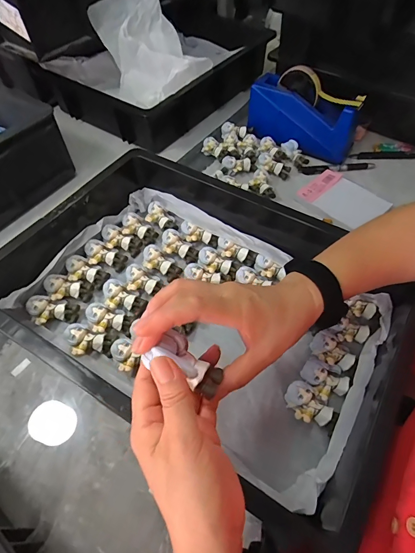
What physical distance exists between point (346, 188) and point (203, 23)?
0.510 metres

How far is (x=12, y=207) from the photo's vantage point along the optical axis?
55.2cm

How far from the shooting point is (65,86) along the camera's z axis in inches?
25.79

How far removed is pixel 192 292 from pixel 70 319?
0.240m

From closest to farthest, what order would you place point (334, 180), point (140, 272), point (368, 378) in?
point (368, 378), point (140, 272), point (334, 180)

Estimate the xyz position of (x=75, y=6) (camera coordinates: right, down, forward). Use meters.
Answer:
(-0.231, -0.476, 0.610)

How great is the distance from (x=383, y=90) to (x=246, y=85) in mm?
313

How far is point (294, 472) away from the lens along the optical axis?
324mm

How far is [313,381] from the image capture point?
359mm

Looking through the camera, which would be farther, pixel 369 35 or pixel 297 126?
pixel 297 126

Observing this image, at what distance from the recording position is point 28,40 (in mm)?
587

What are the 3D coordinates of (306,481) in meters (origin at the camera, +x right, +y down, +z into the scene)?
(0.096, 0.199, 0.315)

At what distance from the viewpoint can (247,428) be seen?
1.148 ft

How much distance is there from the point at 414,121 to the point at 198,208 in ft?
1.199

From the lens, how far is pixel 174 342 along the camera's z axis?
0.828 ft

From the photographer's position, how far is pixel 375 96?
52.6cm

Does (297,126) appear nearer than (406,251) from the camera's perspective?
No

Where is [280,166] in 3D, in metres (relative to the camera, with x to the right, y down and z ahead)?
(0.127, -0.189, 0.570)

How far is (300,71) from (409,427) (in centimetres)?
52.2

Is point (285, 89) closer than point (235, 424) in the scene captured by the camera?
No

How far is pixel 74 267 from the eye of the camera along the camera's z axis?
1.524 ft

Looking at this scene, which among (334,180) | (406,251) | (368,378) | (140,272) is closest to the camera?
(406,251)

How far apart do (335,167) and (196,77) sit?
305 mm
